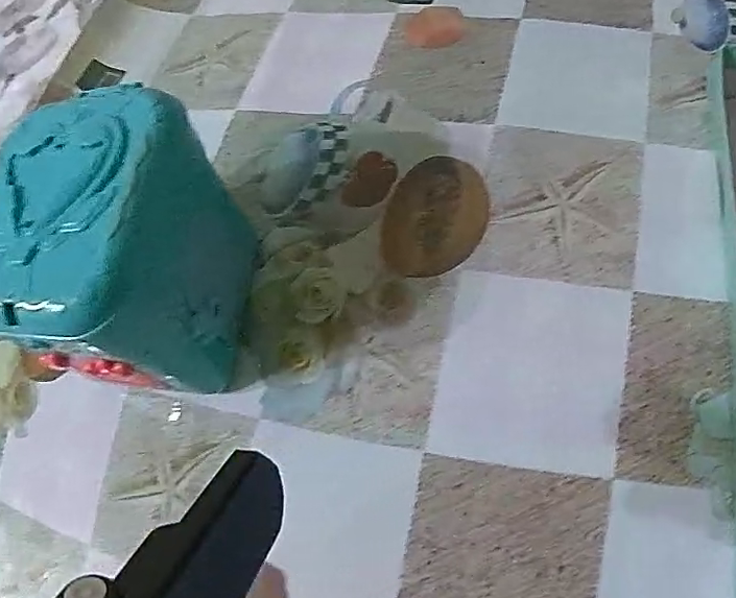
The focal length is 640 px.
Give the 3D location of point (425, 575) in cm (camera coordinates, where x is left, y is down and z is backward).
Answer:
(-1.5, 8.8, -19.0)

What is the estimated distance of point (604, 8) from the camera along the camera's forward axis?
0.266 meters

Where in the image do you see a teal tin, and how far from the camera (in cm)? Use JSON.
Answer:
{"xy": [108, 250], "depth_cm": 16.2}

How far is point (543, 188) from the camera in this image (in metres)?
0.235

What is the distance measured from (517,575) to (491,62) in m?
0.210

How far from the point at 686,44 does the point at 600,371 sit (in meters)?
0.161

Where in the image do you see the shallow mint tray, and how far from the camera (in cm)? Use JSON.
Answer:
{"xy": [734, 230], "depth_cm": 17.9}

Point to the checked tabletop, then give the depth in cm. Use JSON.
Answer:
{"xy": [499, 355], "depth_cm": 21.3}

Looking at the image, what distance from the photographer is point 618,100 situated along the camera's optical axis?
24.3cm

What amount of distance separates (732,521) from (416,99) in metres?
0.208

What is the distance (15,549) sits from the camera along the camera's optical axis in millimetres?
232

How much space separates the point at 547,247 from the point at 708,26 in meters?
0.143

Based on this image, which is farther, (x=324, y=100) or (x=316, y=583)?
(x=324, y=100)

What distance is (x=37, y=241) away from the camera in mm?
170

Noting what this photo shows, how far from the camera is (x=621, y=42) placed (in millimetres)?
256

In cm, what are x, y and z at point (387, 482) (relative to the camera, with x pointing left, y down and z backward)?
(-0.5, 6.0, -20.6)

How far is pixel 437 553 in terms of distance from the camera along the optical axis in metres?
0.193

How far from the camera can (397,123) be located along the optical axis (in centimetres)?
26.5

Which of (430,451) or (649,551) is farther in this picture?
(430,451)

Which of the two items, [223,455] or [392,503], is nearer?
[392,503]
